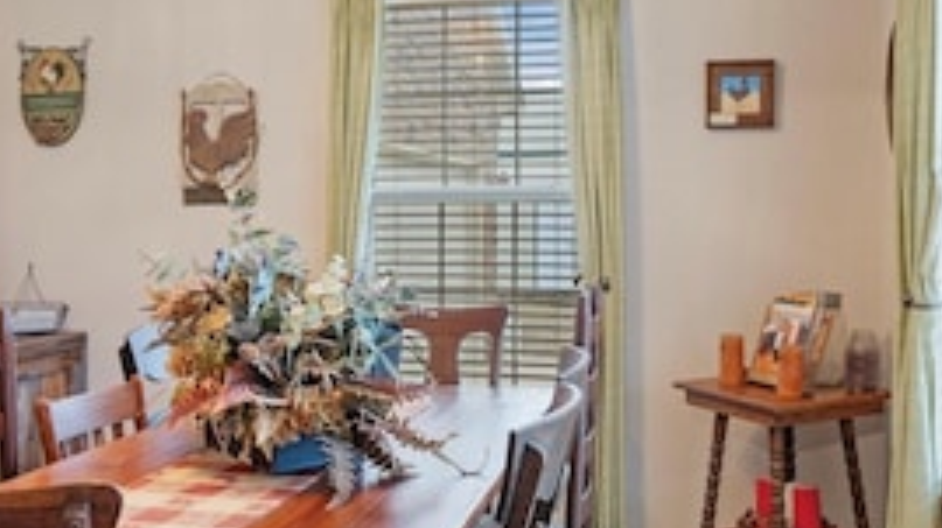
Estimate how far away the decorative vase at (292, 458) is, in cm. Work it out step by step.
Opposite edges: (261, 466), (330, 455)
Physical size ≈ 14.2 cm
Apparent size = sqrt((330 - 261)^2 + (466 - 455)^2) = 70 px
Focal length ≈ 1070 px
Depth = focal length * physical size / apparent size = 1070 * 14.2 / 70 = 217.1 cm
